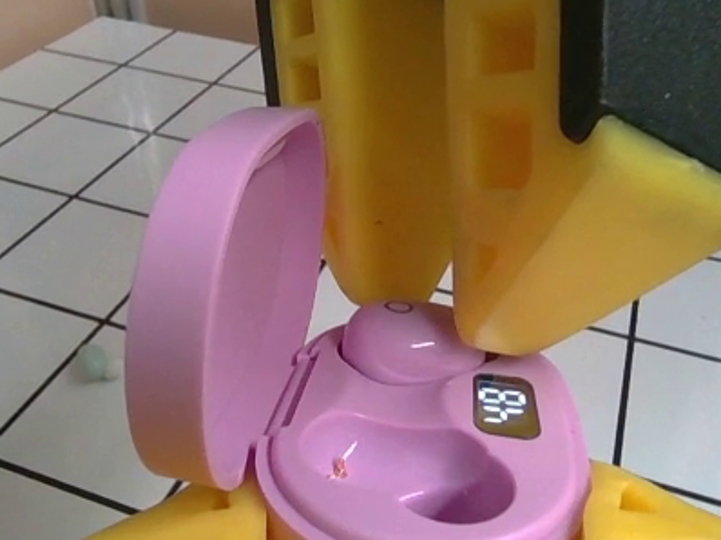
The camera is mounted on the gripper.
Prompt: Which is the closer of the two, the spot at (6, 86) or the spot at (493, 481)?
A. the spot at (6, 86) B. the spot at (493, 481)
Response: B

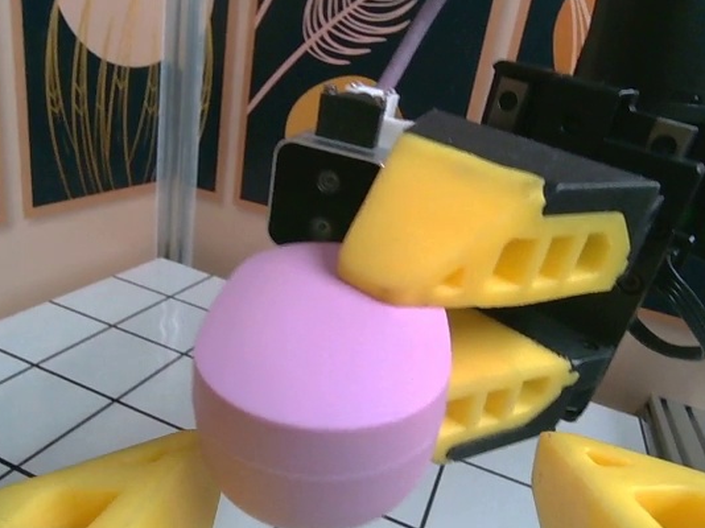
Prompt: Which is the closer of the two, the spot at (663, 487) or the spot at (572, 194)?
A. the spot at (663, 487) B. the spot at (572, 194)
Response: A

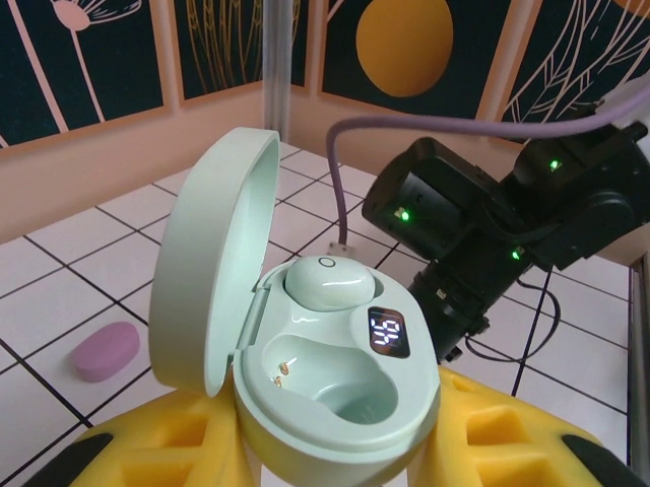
Prompt: Which is the closer of the two, the spot at (629, 152) or the spot at (38, 329)?
A. the spot at (629, 152) B. the spot at (38, 329)
Response: A

